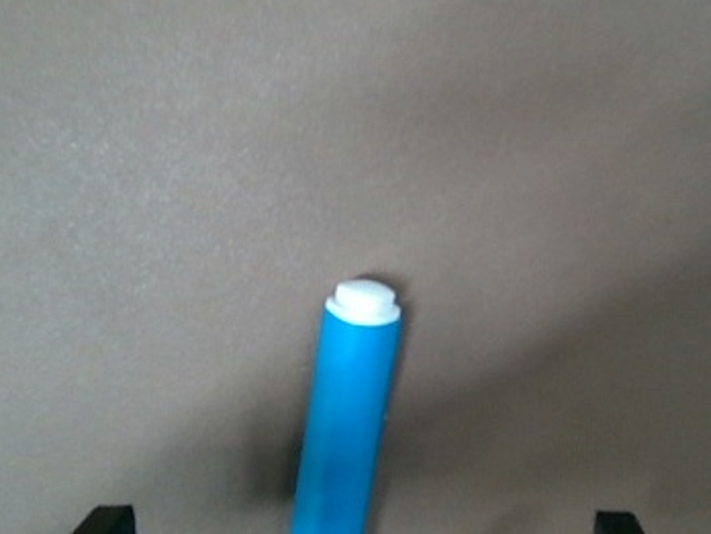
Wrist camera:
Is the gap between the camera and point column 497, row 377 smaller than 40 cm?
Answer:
Yes
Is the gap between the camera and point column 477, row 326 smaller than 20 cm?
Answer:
Yes
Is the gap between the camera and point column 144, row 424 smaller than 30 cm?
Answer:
Yes
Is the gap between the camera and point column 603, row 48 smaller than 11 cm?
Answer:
No
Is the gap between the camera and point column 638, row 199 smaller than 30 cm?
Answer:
Yes
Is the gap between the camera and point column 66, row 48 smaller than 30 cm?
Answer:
Yes
